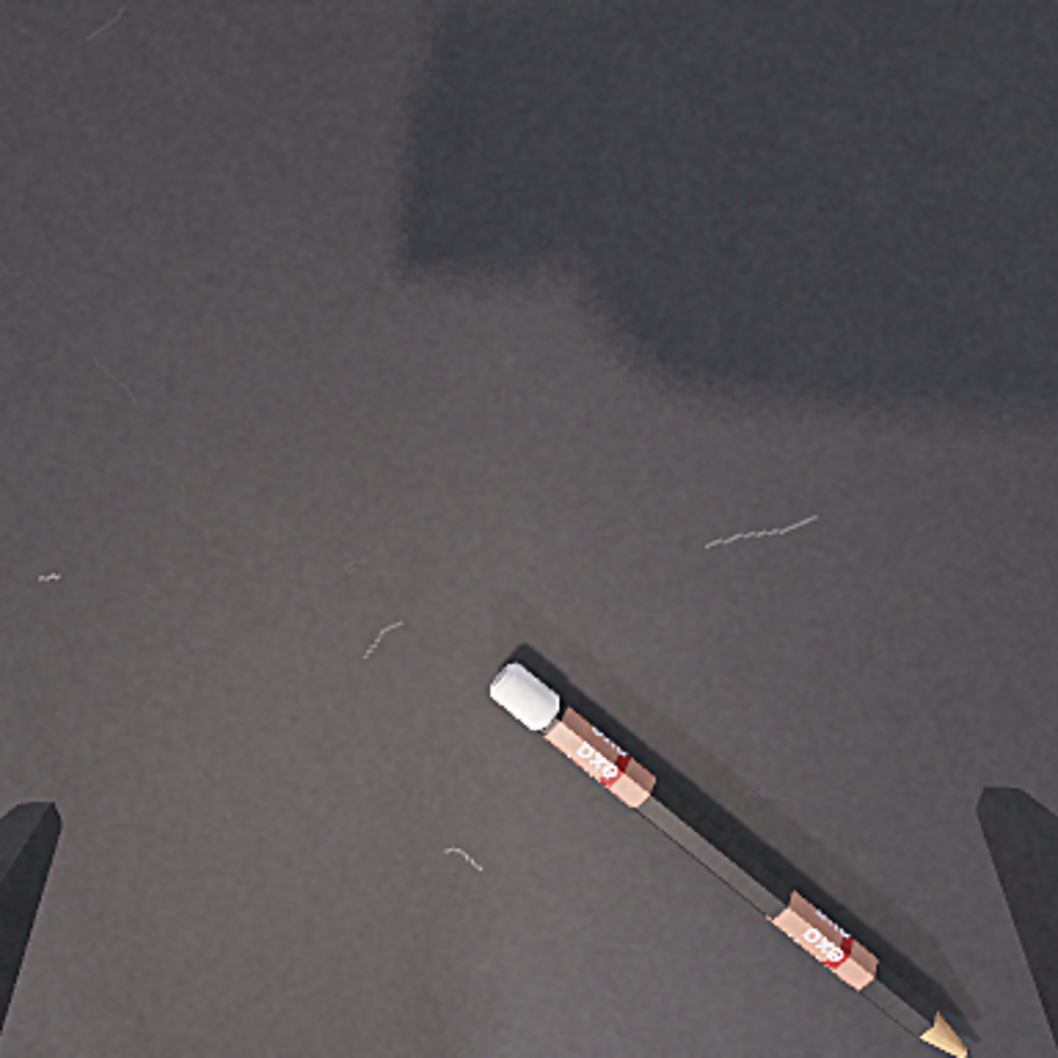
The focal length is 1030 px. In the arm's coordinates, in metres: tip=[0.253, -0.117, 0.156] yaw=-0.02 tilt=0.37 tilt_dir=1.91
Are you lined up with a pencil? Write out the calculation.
Pencil: at (723, 855)
Spot straight below the gripper: (569, 573)
Offset right in the image: about 0.030 m
Offset up in the image: about -0.052 m
Image right, in the arm's axes = (cos(yaw), sin(yaw)) = (cos(-0.02), sin(-0.02)) = (1.000, -0.020)
Image up, in the arm's axes = (-sin(yaw), cos(yaw)) = (0.020, 1.000)
Move = offset right * image right + offset up * image up = 0.030 * (1.000, -0.020) + (-0.052) * (0.020, 1.000) = (0.029, -0.053) m
New position = tip + move = (0.253, -0.117) + (0.029, -0.053) = (0.282, -0.170) m
Length of the move = sqrt(0.029^2 + (-0.053)^2) = 0.060 m
Lined up (within 0.02 m)? 0.060 >= 0.02, so no
